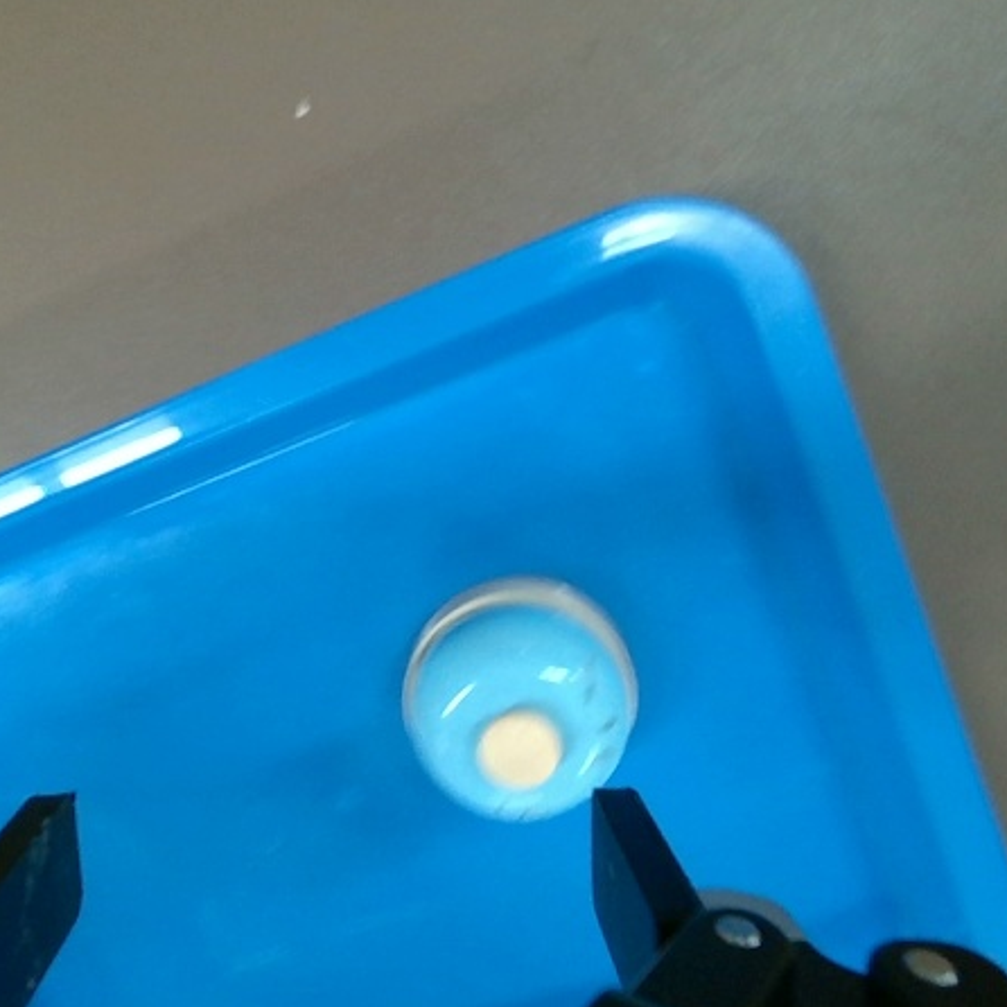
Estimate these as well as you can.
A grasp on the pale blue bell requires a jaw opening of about 2.5 in.
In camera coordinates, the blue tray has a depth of 10.8 in.
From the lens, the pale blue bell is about 8.7 in away.
